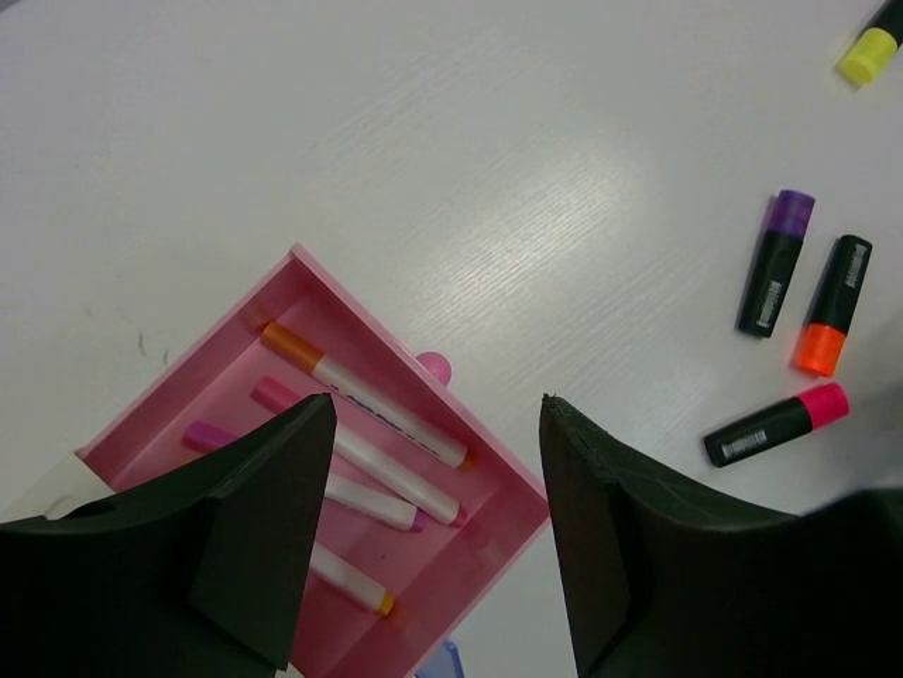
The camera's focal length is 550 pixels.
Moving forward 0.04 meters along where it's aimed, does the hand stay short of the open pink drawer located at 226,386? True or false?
true
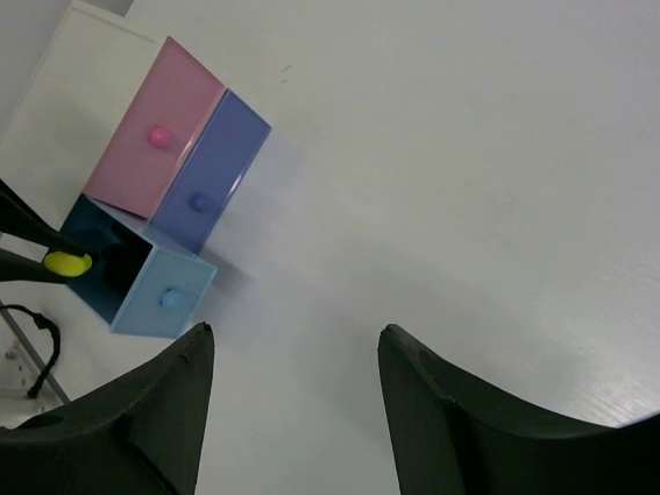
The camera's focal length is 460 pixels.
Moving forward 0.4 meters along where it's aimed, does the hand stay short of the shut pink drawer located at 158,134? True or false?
false
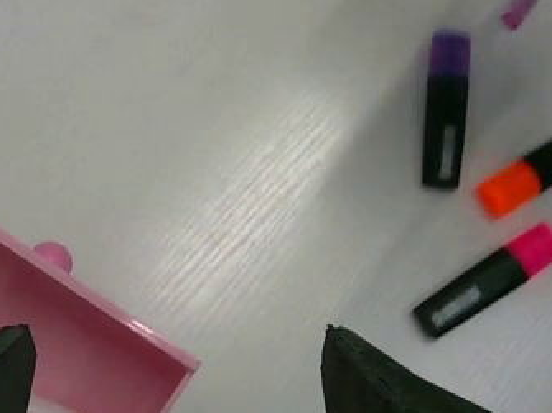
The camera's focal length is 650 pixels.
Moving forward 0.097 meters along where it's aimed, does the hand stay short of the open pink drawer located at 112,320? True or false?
false
